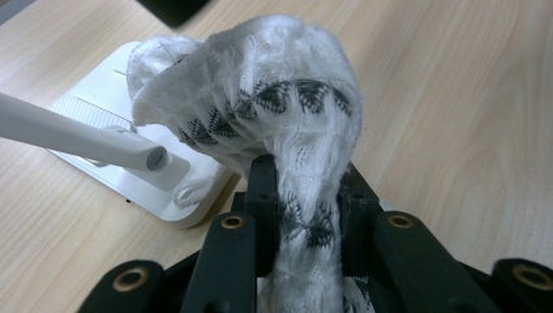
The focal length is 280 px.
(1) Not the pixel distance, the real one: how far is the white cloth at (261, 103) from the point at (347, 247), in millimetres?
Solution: I'd say 47 millimetres.
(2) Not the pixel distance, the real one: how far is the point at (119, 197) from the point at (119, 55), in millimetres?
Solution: I'd say 137 millimetres.
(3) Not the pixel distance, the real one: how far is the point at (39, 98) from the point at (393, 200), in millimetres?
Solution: I'd say 320 millimetres.
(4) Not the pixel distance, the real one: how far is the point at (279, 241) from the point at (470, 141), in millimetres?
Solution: I'd say 152 millimetres.
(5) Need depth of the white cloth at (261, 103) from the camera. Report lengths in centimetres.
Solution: 7.9 centimetres from the camera.
